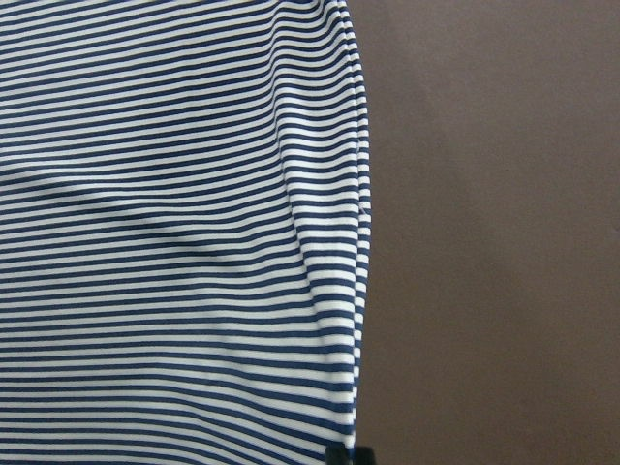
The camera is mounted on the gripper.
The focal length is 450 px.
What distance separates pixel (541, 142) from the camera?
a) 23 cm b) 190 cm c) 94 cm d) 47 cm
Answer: a
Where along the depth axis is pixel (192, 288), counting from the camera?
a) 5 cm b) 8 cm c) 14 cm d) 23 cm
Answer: d
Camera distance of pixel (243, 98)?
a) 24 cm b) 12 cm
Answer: a
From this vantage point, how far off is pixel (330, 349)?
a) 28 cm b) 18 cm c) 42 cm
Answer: b
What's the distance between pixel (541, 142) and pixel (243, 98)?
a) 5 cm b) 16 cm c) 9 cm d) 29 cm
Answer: b
